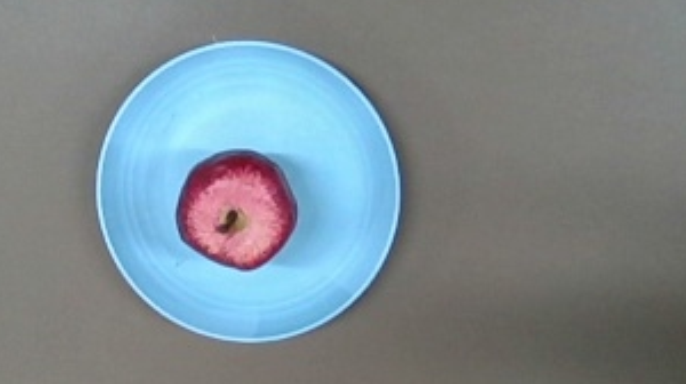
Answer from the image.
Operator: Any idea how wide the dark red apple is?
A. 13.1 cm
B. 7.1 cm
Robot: B.
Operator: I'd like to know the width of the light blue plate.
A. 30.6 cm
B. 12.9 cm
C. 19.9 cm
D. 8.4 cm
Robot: C.
